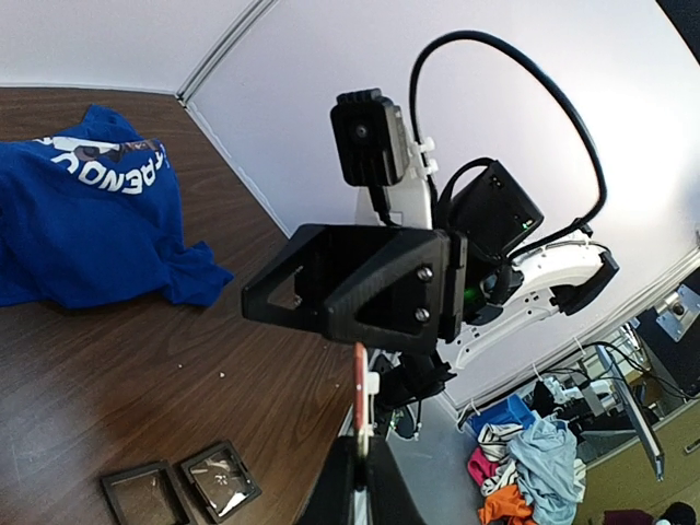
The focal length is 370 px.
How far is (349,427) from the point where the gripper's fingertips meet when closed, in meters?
0.478

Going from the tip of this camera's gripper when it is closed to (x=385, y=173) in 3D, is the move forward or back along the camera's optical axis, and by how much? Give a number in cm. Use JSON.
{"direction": "forward", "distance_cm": 9.9}

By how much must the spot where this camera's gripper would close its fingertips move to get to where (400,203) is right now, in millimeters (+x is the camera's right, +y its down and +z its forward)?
(23, -91, 115)

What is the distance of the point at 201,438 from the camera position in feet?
1.101

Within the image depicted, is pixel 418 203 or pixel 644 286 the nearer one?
pixel 418 203

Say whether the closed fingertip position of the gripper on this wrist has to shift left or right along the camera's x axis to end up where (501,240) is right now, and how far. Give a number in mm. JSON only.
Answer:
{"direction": "right", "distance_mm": 103}

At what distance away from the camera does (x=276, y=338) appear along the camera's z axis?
528 millimetres

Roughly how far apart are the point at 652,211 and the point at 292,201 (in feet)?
2.522

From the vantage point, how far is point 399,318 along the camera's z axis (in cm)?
18.3

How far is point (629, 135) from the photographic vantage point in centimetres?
56.6

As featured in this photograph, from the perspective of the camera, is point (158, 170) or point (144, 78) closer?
point (158, 170)

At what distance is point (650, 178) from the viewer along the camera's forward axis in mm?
578

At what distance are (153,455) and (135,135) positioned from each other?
45.6 centimetres

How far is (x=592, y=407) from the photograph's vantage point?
2.469 ft

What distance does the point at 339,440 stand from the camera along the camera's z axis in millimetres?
88

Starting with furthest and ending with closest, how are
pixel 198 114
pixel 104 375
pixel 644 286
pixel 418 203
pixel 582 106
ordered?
pixel 198 114 > pixel 644 286 > pixel 582 106 > pixel 104 375 > pixel 418 203

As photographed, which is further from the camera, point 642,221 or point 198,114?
point 198,114

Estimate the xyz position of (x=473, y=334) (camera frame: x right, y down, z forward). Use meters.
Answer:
(0.177, 0.099, 0.547)

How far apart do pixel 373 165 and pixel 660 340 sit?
864 millimetres

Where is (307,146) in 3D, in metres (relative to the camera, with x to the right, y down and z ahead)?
(-0.103, -0.254, 0.726)

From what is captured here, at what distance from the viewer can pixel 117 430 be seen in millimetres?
269

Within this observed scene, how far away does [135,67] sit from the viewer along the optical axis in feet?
1.805

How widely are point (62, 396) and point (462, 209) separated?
373mm

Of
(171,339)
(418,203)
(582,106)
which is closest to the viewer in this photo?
(418,203)

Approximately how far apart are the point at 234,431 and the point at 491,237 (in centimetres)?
33.4

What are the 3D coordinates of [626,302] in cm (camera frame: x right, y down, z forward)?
(59.0, 7.1, 66.7)

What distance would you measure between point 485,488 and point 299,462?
0.492 metres
